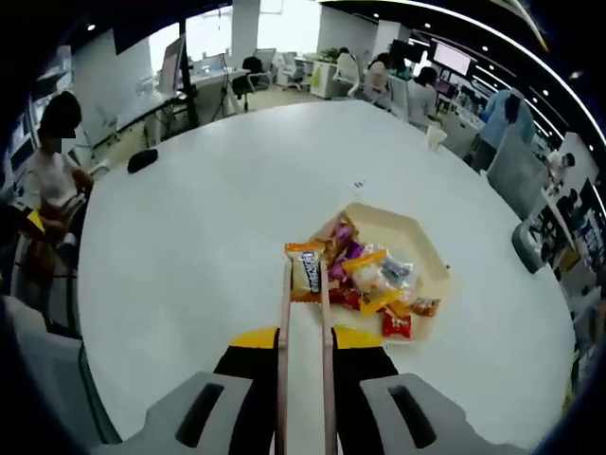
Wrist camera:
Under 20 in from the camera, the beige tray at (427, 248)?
yep
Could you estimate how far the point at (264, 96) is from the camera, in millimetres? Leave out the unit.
3000
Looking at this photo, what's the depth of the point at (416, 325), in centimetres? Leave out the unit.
20.9
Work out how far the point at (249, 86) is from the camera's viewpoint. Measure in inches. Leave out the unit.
64.3
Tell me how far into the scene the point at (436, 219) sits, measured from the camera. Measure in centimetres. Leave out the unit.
35.0
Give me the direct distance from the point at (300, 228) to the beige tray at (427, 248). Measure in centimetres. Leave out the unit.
20.0
